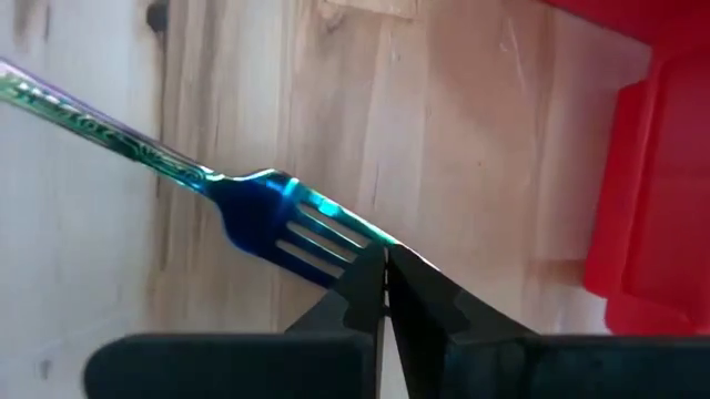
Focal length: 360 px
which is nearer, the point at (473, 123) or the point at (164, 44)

The point at (164, 44).

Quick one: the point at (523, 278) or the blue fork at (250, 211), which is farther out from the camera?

The point at (523, 278).

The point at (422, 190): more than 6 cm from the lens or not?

Yes.

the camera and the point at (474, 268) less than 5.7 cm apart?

No.

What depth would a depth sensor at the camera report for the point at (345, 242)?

11.3 cm.

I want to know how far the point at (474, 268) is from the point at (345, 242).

4.9 cm.

